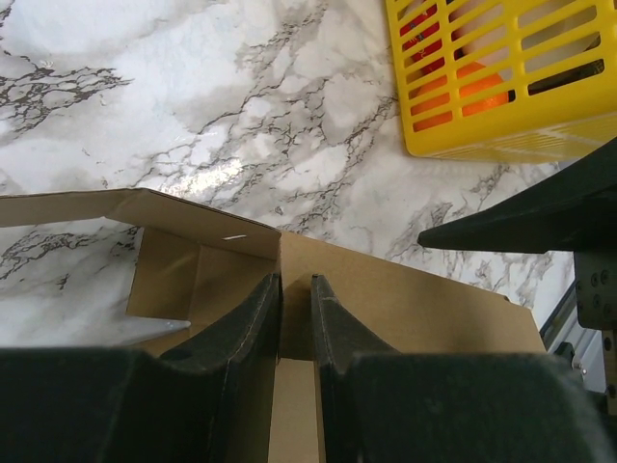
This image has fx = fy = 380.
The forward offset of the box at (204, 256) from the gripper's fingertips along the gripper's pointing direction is 5.2 cm.
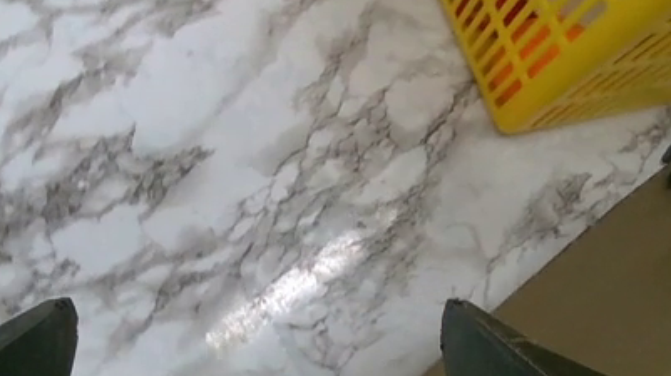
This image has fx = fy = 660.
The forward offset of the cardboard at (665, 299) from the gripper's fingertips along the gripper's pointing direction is 5.3 cm.
